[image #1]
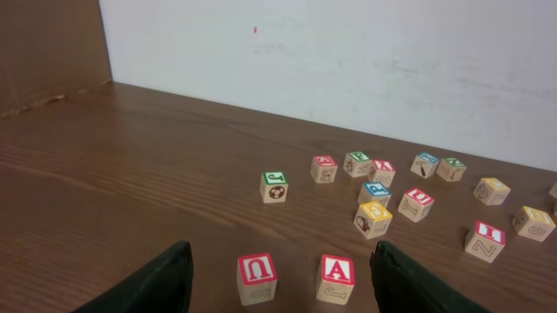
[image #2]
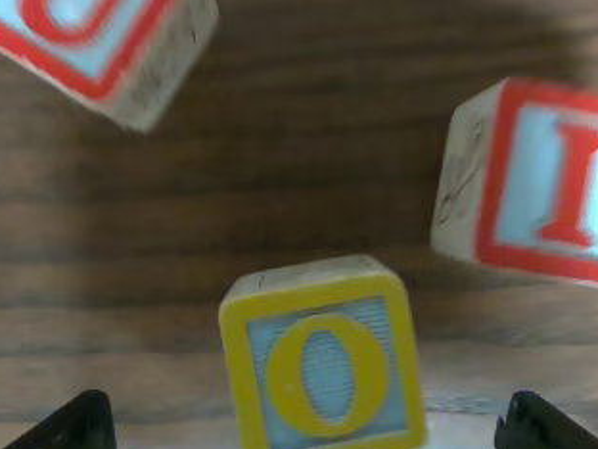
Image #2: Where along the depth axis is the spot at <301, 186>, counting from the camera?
roughly 129 millimetres
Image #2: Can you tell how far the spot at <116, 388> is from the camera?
roughly 129 millimetres
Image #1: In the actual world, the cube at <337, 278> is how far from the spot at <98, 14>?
roughly 732 millimetres
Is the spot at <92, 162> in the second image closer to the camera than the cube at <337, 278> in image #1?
yes
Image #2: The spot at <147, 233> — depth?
roughly 128 millimetres
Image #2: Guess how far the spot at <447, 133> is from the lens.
roughly 129 millimetres
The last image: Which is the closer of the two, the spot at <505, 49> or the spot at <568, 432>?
the spot at <568, 432>
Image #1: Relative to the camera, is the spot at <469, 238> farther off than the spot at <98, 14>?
no
